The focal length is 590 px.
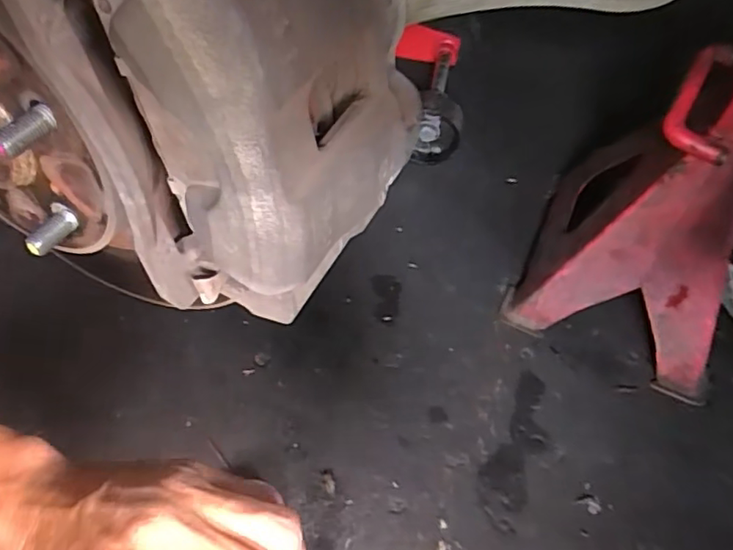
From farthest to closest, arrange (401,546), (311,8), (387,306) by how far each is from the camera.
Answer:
1. (387,306)
2. (401,546)
3. (311,8)

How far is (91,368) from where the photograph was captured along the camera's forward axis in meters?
0.61

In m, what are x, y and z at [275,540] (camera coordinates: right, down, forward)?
(-0.038, 0.106, 0.239)

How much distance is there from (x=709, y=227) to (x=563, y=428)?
226mm

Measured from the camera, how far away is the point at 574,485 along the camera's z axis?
58.1 centimetres

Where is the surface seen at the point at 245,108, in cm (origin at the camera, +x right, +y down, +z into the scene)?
(-3.8, -5.1, 17.6)

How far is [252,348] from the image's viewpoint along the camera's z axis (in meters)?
0.62

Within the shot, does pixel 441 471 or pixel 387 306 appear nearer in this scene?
pixel 441 471

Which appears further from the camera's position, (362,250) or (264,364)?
(362,250)

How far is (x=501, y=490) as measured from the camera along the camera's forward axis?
0.57m

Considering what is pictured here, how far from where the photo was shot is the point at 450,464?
1.898 feet

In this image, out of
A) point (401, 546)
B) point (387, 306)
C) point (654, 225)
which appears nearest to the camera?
point (401, 546)

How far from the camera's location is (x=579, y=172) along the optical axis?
0.77 m

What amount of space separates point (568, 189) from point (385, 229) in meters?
0.23

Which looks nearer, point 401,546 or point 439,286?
point 401,546

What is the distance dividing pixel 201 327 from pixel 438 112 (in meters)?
0.40

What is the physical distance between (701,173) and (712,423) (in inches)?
10.06

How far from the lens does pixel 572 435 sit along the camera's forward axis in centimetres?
61.1

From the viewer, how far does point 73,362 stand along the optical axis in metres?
0.62

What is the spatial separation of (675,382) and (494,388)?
7.11 inches

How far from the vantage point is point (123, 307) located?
64.3 centimetres

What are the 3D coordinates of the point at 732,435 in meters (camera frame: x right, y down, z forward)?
(0.349, 0.154, 0.634)

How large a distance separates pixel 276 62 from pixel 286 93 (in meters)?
0.01
